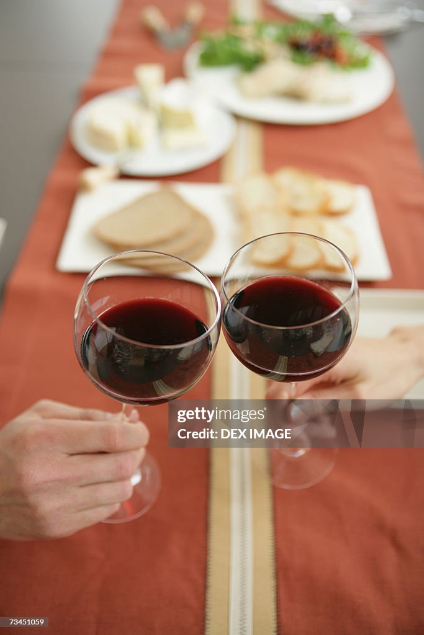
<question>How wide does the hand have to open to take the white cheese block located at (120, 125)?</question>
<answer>3.2 inches.</answer>
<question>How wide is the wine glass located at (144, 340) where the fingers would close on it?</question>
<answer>4.2 inches.</answer>
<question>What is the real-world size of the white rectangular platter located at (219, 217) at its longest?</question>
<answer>13.0 inches.</answer>
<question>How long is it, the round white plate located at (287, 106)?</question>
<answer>10.1 inches.</answer>
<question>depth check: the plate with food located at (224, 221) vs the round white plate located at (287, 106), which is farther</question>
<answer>The round white plate.</answer>
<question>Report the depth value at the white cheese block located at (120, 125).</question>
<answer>38.3 inches.</answer>
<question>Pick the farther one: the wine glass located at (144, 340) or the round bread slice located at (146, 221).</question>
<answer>The round bread slice.</answer>
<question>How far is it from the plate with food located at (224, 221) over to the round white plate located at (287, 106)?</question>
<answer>9.6 inches.</answer>
